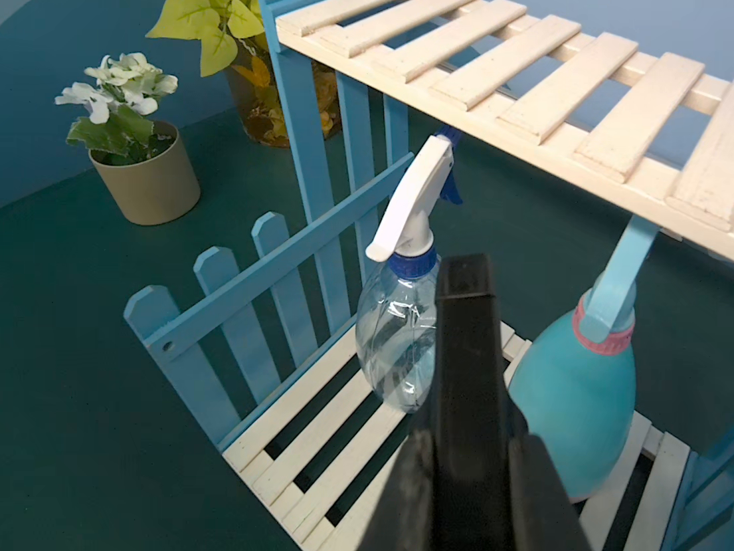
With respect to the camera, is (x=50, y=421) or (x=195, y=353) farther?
(x=50, y=421)

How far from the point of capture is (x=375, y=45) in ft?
0.64

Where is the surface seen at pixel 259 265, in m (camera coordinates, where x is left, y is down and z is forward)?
(0.063, -0.008, 0.295)

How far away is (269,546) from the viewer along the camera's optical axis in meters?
0.34

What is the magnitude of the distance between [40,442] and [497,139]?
1.336 ft

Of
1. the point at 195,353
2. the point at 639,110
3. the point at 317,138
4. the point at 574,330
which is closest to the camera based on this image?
the point at 639,110

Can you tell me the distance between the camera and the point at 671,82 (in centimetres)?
16.4

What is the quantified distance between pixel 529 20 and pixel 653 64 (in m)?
0.07

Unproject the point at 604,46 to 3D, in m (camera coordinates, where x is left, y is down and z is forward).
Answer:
(-0.113, -0.102, 0.186)

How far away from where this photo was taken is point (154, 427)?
15.80 inches

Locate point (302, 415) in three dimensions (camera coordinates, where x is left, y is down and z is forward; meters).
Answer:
(0.046, 0.100, 0.384)

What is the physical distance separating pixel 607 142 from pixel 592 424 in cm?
18.1

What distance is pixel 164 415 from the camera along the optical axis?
1.336 feet

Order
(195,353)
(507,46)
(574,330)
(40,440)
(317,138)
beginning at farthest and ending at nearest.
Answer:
(40,440) > (195,353) > (317,138) > (574,330) > (507,46)

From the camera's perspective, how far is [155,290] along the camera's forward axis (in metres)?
0.26

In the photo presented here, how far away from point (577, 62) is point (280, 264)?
209 millimetres

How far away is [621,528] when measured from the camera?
30.4 centimetres

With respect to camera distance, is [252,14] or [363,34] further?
[252,14]

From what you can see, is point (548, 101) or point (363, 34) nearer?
point (548, 101)

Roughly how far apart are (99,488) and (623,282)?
0.38m

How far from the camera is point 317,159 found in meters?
0.28

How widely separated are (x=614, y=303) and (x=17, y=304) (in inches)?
20.53

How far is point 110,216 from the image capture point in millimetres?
566
